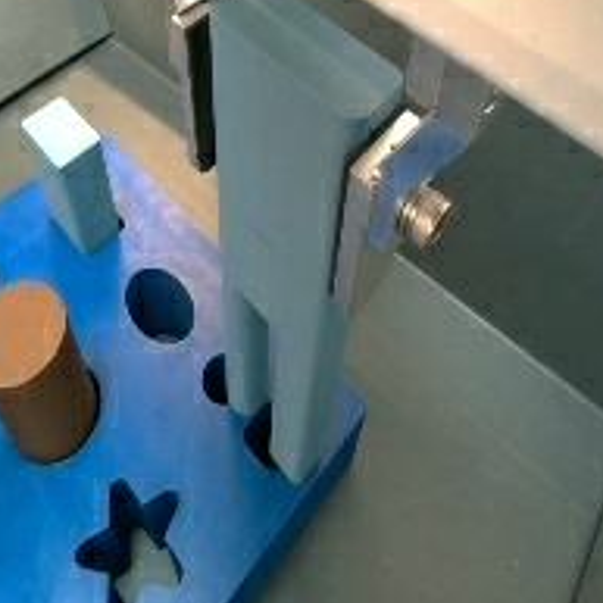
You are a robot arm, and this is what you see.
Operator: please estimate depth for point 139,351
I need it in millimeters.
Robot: Approximately 246 millimeters
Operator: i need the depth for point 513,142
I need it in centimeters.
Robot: Approximately 28.8 centimeters
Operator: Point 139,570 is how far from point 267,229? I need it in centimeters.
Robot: Approximately 16.8 centimeters
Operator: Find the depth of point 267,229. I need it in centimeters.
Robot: Approximately 14.5 centimeters
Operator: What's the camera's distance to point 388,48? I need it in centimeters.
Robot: Approximately 31.5 centimeters
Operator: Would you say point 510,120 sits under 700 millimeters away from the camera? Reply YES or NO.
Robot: YES
